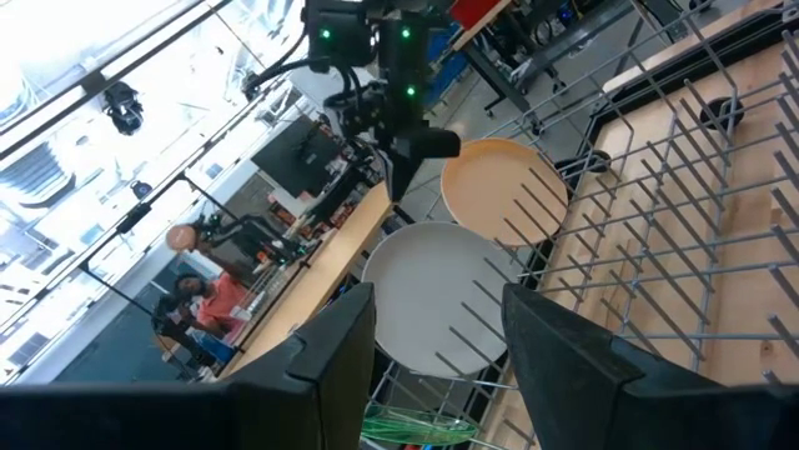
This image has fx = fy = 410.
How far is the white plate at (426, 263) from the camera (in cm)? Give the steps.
Physical span ≈ 18.8 cm
Opposite edges: (425, 373), (446, 223)
Apparent span = √((446 − 425)² + (373 − 223)²) = 151 px
Distance = focal length × physical span ÷ apparent span = 410 × 18.8 ÷ 151 = 51.0 cm
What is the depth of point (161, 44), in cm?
259.8
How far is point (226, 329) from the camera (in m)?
2.48
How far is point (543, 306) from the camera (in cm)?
8.9
